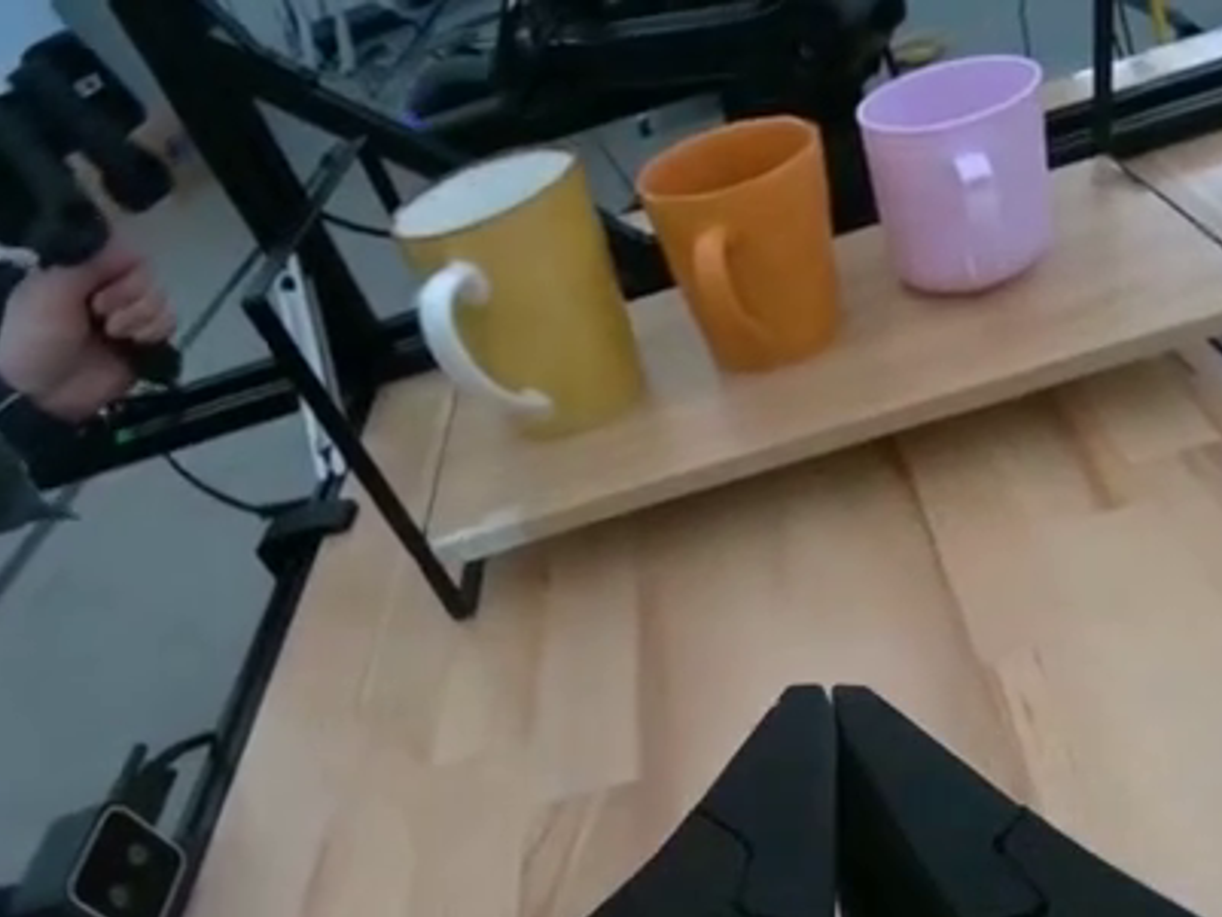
Should I tell a person facing the camera to turn to their left from the white handle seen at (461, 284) to find the orange mug seen at (760, 208)?
yes
Between the white handle and the orange mug seen at (760, 208), which would max() with key set to pixel x return, the white handle or the orange mug seen at (760, 208)?
the orange mug
If this photo were printed and then turned round through a half circle, which side would the light purple mug seen at (955, 132) be on, left or right?
left
If something were placed exactly halfway between the yellow mug seen at (522, 309) and the light purple mug seen at (955, 132), would it appear to the left of the yellow mug seen at (522, 309)?
no
